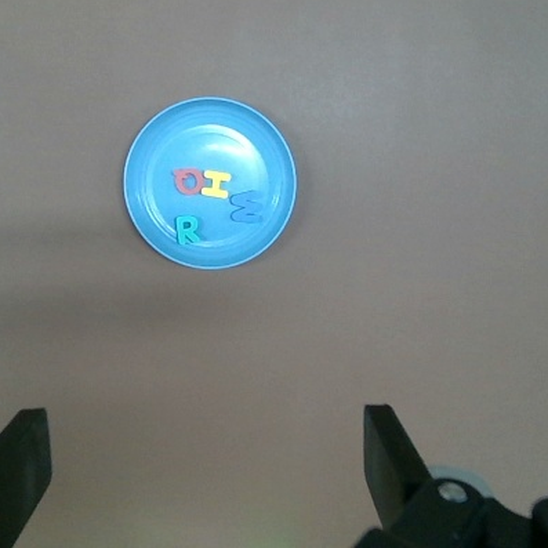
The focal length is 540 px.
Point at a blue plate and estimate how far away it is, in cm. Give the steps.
Location: (210, 169)
Endpoints: (124, 183), (296, 183)
Span in the image = 296 − 124 = 172 px
True span ≈ 19.7 cm
Depth = focal length × true span ÷ span in the image = 540 × 19.7 ÷ 172 = 61.8 cm
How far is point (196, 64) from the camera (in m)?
0.620
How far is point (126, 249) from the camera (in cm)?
64.4
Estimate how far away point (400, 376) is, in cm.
67.5
